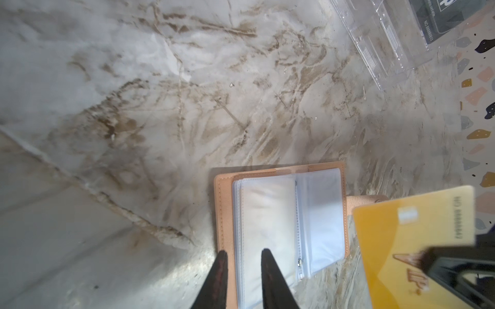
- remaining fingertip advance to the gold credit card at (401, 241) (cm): 2.7
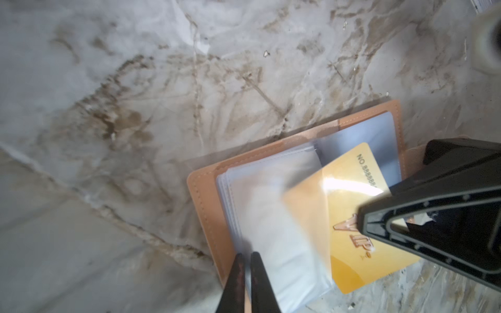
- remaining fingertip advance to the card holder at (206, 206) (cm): 1.2
